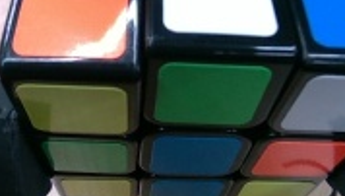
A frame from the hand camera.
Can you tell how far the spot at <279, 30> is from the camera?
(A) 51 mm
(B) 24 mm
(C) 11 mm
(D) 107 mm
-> A
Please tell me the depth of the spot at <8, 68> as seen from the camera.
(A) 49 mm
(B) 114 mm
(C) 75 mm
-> A
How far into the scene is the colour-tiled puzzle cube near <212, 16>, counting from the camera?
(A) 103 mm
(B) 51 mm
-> B
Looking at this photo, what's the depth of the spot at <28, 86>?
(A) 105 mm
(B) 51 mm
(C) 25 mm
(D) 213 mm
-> B
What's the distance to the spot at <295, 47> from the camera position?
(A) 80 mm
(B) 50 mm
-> B
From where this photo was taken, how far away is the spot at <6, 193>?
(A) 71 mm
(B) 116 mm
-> A
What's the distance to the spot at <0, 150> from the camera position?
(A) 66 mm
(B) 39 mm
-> A
